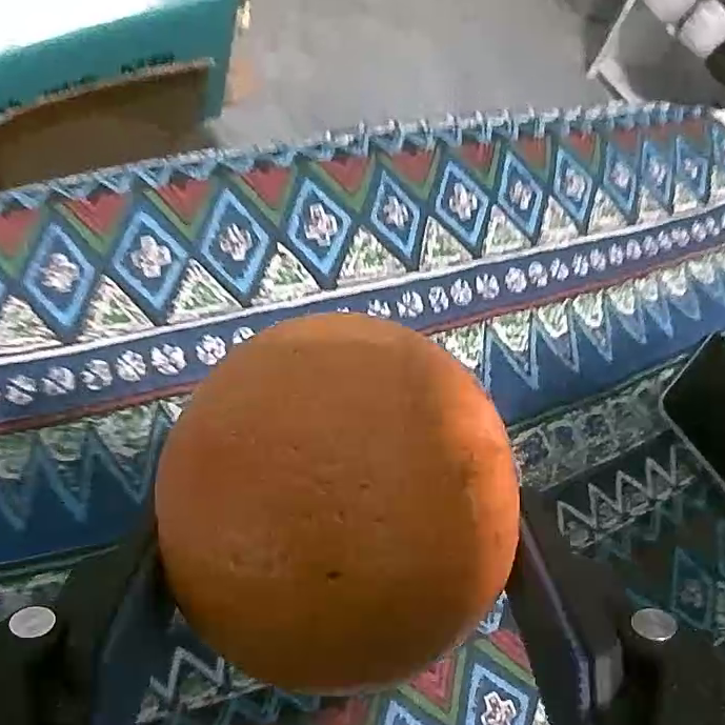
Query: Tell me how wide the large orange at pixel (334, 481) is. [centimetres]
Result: 5.3 centimetres
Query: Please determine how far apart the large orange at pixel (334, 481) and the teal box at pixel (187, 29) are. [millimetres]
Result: 391 millimetres
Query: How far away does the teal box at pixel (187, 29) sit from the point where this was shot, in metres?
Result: 0.391 metres
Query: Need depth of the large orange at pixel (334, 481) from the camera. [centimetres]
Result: 8.3 centimetres
